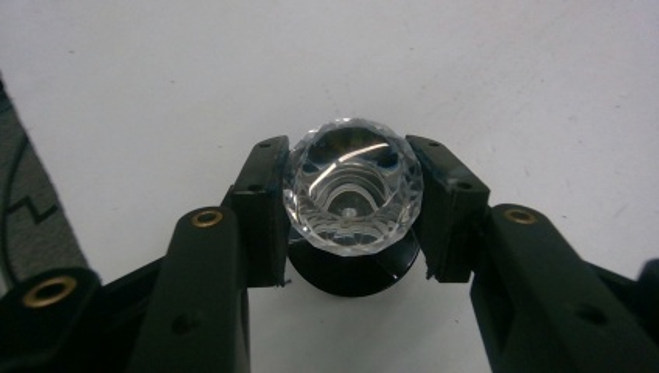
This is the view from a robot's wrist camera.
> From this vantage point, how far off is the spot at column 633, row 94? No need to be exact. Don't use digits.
Six inches
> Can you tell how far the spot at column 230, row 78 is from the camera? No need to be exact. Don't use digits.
Seven inches
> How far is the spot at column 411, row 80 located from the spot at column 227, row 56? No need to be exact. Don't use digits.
Four inches
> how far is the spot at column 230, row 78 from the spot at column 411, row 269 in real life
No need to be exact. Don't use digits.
Five inches
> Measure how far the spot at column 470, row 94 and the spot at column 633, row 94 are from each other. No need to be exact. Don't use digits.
Three inches
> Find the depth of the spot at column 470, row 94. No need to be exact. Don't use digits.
Seven inches
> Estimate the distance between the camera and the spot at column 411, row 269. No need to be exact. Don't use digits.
Six inches
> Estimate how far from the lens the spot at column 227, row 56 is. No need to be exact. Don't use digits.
Seven inches
